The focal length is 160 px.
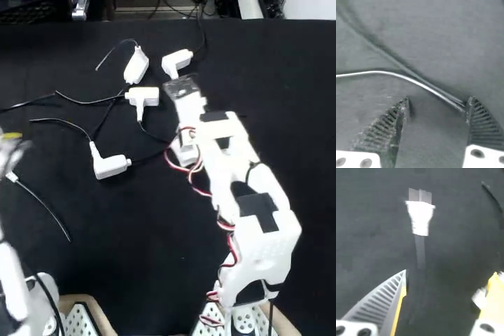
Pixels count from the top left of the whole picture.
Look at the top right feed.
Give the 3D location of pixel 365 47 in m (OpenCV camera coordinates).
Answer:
(-0.038, -0.026, 0.112)

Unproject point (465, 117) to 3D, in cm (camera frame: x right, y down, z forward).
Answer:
(3.6, 2.6, 12.8)

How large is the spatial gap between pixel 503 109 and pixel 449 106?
0.144 feet

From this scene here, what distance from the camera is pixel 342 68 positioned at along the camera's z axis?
0.382 feet

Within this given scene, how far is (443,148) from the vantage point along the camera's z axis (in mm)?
137

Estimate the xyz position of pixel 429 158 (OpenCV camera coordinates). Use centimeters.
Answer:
(0.9, 6.5, 14.0)

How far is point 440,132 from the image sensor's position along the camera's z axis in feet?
0.437

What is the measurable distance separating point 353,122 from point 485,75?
0.110 meters

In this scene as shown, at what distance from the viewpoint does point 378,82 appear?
0.120 metres

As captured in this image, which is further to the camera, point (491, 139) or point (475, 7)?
point (475, 7)

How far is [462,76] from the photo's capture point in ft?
0.393

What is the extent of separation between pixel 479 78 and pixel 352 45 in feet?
0.315

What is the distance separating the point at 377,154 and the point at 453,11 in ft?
0.320

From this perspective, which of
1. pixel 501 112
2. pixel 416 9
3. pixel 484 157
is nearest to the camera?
pixel 484 157

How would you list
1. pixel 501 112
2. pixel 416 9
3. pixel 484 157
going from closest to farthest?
pixel 484 157
pixel 416 9
pixel 501 112

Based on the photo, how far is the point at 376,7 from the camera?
105 millimetres

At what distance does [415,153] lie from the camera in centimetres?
13.8

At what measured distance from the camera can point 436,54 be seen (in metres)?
0.115

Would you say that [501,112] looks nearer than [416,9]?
No

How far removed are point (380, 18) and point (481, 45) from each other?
7.4 centimetres

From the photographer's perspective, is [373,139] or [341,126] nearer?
[373,139]

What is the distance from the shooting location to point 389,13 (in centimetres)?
10.7
